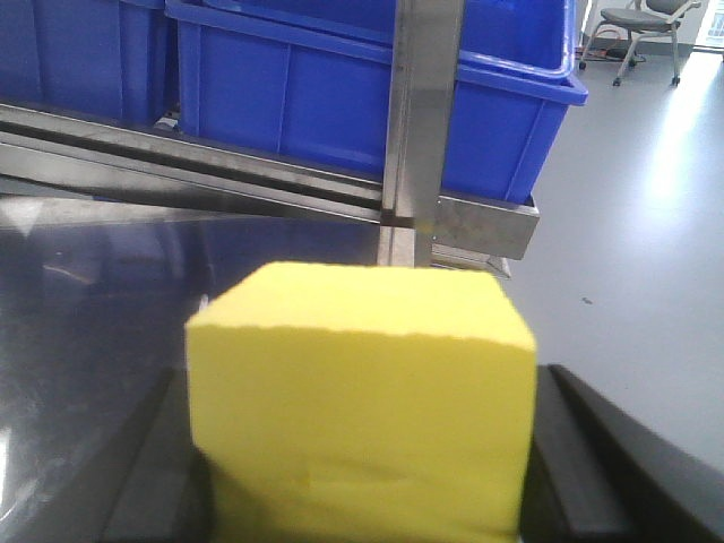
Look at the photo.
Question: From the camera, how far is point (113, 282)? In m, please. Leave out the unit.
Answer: 0.511

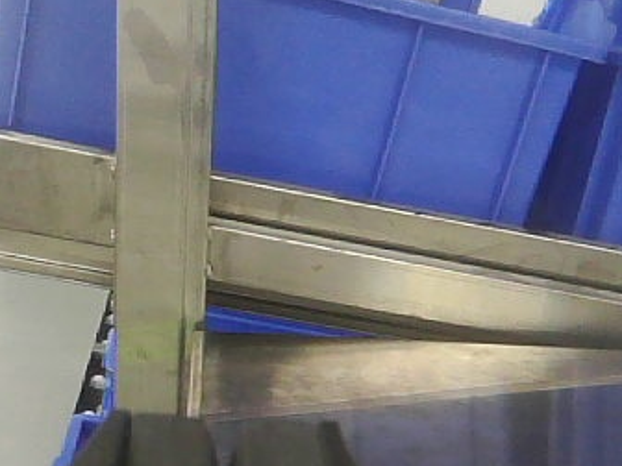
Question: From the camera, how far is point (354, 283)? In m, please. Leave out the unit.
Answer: 0.657

